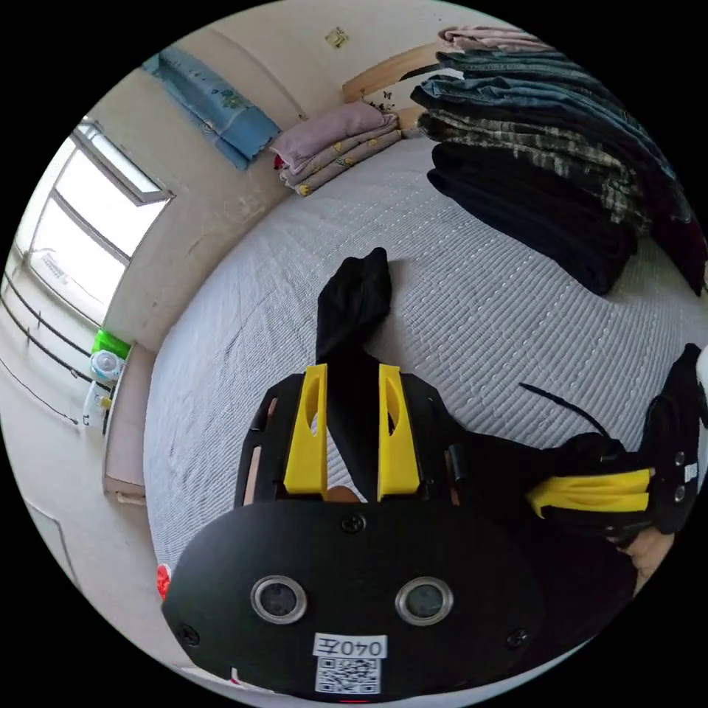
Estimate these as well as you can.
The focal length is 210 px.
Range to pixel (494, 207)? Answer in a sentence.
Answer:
Pixel (494, 207) lies at roughly 26.3 cm from the camera.
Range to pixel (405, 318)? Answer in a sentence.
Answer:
Pixel (405, 318) lies at roughly 32.3 cm from the camera.
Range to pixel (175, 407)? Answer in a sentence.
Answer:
Pixel (175, 407) lies at roughly 70.0 cm from the camera.
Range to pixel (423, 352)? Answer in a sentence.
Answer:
Pixel (423, 352) lies at roughly 28.4 cm from the camera.
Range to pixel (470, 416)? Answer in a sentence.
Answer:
Pixel (470, 416) lies at roughly 22.2 cm from the camera.
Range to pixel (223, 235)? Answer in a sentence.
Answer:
Pixel (223, 235) lies at roughly 127.1 cm from the camera.
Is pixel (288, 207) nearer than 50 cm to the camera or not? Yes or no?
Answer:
no
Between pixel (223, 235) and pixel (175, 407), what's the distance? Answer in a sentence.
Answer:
The actual distance between pixel (223, 235) and pixel (175, 407) is close to 136.0 cm.
